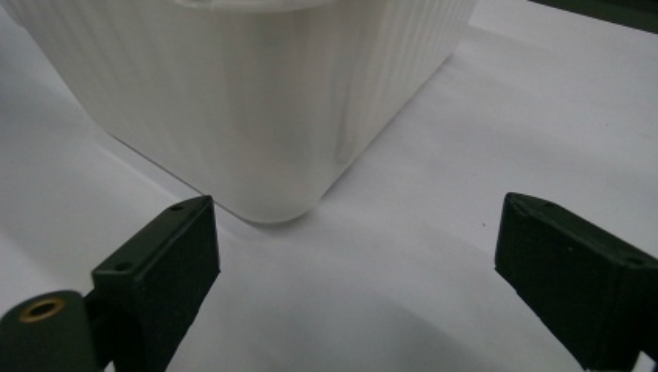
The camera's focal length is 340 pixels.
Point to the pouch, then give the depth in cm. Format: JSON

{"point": null, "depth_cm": null}

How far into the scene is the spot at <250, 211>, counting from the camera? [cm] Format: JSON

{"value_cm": 13.0}

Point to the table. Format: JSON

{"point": [433, 179]}

